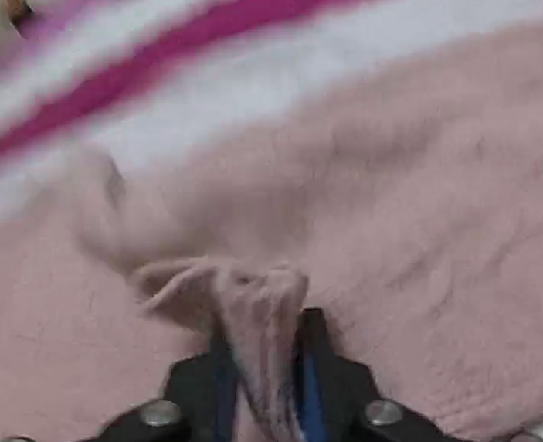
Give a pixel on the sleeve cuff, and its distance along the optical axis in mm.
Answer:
(259,290), 112 mm

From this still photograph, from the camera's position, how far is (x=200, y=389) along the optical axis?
0.09 meters

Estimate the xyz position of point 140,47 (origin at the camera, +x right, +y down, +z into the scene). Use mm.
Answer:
(-129, -170, 430)

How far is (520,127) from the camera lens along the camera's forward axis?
0.15 metres

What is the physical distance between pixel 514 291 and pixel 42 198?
11.52 inches

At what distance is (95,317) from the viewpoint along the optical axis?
0.20 meters

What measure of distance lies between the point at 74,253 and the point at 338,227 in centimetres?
15.2

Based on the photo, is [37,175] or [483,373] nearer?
[483,373]

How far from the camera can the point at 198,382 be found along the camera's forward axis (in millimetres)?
93

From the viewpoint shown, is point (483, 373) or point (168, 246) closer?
point (483, 373)

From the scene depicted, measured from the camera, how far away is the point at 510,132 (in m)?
0.15

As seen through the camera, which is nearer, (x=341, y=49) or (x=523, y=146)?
(x=523, y=146)

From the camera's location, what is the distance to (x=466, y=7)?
0.21 metres

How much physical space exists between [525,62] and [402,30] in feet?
0.24

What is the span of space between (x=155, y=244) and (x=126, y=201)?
0.104ft

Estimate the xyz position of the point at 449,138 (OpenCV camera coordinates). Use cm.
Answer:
(6.7, -3.0, 16.6)

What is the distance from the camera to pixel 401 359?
12.9 centimetres

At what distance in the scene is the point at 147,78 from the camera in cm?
34.4
